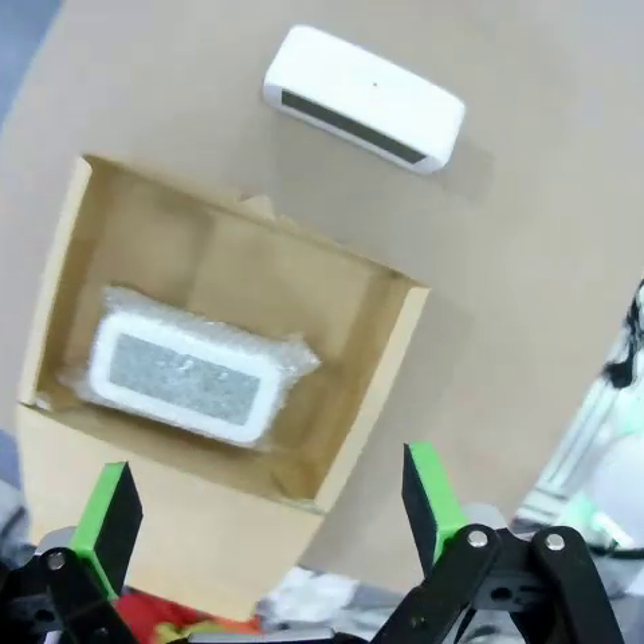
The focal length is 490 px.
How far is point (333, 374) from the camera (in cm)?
40.5
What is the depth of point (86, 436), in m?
0.33
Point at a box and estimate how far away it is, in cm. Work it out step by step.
Position in the image: (231, 513)
Endpoints: (31, 335), (361, 449)
Size in pixels = √((361 - 31)² + (449 - 335)²) = 349 px
Real size ≈ 24.2 cm
Depth = focal length · real size / size in pixels = 490 · 24.2 / 349 = 34.0 cm
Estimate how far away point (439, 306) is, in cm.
39.1
